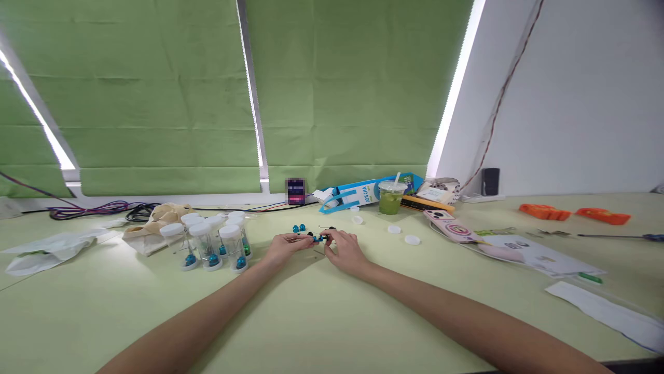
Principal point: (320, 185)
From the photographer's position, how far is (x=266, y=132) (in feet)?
2.079

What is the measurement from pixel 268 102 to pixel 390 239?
2.371 ft

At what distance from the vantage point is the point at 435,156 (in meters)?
0.697

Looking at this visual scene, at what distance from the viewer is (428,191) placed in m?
0.646

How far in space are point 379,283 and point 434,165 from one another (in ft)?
2.221

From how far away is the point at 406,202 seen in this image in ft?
2.185

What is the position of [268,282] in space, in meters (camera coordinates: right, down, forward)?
(-0.095, 0.236, 0.301)

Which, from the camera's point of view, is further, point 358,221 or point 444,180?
point 444,180

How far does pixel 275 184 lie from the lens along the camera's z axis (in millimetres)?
688

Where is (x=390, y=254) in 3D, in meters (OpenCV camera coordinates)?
(0.169, 0.225, 0.398)

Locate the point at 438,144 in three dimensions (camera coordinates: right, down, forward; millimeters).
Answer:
(483, -220, 670)

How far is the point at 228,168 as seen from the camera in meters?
0.660

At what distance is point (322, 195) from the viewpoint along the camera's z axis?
25.96 inches

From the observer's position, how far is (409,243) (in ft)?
1.432

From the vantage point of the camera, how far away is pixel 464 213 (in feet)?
2.095

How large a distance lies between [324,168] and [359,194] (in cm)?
19.4

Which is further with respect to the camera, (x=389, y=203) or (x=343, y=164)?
(x=343, y=164)

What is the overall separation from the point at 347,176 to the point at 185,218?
1.776 feet

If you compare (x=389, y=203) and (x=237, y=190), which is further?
(x=237, y=190)

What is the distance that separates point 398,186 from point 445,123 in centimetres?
39.4

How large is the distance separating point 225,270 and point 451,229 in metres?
0.593
